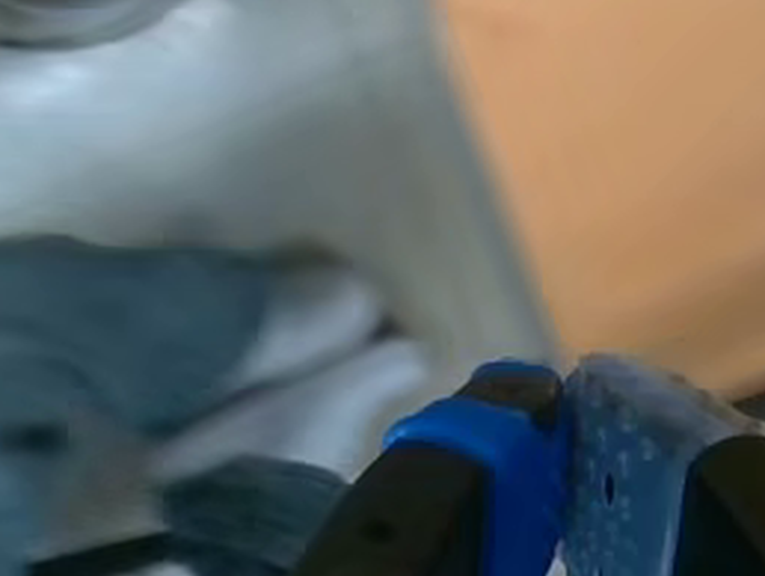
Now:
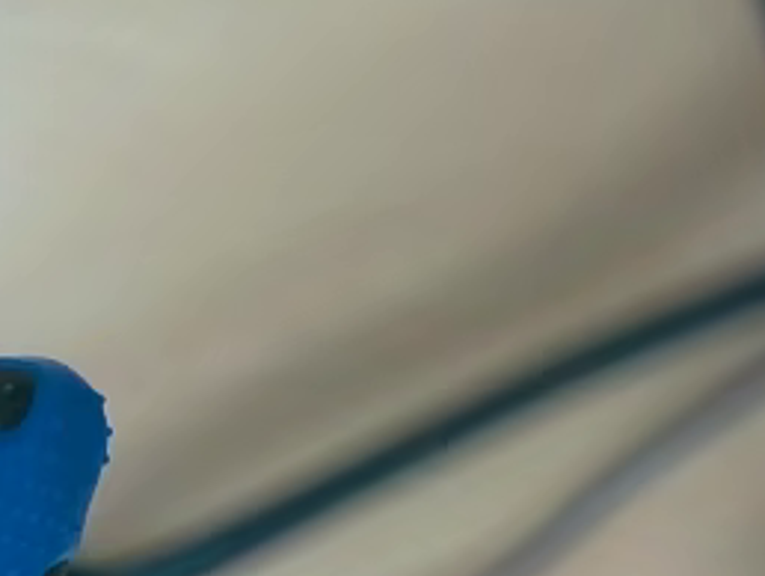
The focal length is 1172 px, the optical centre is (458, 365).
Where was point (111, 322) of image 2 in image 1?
[653, 197]
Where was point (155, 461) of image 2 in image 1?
[674, 331]
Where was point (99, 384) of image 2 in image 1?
[633, 256]
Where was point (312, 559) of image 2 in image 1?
out of view
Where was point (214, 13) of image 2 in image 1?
out of view
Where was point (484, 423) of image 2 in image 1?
out of view
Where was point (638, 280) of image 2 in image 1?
out of view
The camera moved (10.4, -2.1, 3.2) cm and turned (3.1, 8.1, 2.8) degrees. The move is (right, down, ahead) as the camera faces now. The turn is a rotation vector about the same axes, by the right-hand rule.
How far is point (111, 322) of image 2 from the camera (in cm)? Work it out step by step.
Same point in image 1: (653, 197)
Lens distortion: small
With the camera's turn undone = (653, 197) rotated by (-3.1, -8.1, -2.8) degrees = (478, 258)
Shift in x = 478 - 111 = 367 px
Pixels from centre = 478 - 458 = 20 px
Depth = (focal length · move right - pixels from centre · move ahead) / shift = (1172 · 10.4 - 20 · 3.2) / 367 = (12188.8 - 64) / 367 = 12124.8 / 367 = 33.0 cm
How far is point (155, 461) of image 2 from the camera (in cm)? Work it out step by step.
Same point in image 1: (674, 331)
Lens distortion: small
With the camera's turn undone = (674, 331) rotated by (-3.1, -8.1, -2.8) degrees = (506, 388)
Shift in x = 506 - 155 = 351 px
Pixels from centre = 506 - 458 = 48 px
Depth = (focal length · move right - pixels from centre · move ahead) / shift = (1172 · 10.4 - 48 · 3.2) / 351 = (12188.8 - 153.6) / 351 = 12035.2 / 351 = 34.3 cm
